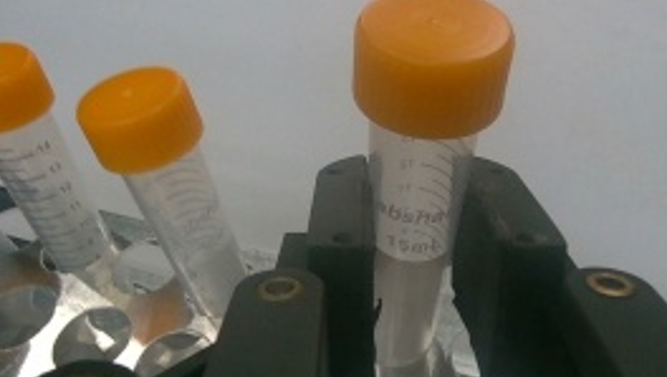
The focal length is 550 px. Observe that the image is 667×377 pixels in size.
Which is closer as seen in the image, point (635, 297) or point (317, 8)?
point (635, 297)

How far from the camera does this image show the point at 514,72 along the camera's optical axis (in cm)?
31.8

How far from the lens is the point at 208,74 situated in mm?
347

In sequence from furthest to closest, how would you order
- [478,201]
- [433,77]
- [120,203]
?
[120,203], [478,201], [433,77]

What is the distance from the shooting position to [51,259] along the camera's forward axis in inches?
6.04

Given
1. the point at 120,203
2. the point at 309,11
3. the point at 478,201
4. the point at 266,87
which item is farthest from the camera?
the point at 309,11

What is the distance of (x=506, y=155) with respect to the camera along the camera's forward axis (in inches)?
10.65

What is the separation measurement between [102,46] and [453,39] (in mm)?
370

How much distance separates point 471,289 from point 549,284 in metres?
0.015

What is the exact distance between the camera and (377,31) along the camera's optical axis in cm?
6.4

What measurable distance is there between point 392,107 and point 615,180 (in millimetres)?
225

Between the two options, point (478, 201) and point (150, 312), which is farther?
point (150, 312)

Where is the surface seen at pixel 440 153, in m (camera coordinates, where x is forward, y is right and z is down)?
(0.071, 0.014, -0.005)

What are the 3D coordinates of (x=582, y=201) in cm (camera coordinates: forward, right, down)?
(24.4, 11.5, 0.6)

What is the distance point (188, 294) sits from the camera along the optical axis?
0.453 ft

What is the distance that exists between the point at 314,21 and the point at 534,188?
20.1cm

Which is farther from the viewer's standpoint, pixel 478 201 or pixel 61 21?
pixel 61 21

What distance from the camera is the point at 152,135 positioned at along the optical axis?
10.2 cm

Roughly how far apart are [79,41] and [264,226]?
227 mm

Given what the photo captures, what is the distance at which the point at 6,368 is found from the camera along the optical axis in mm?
133

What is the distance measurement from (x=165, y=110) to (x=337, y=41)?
0.272 m

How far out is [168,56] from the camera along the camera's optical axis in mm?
366

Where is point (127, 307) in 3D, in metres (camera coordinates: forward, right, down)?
(0.142, -0.052, 0.030)
